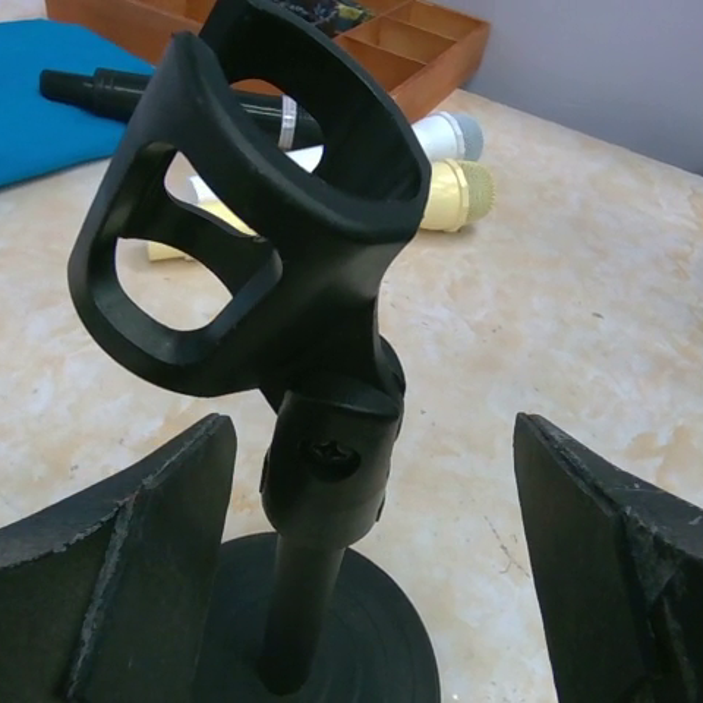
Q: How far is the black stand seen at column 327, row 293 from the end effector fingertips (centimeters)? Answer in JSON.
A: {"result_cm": 7.3}
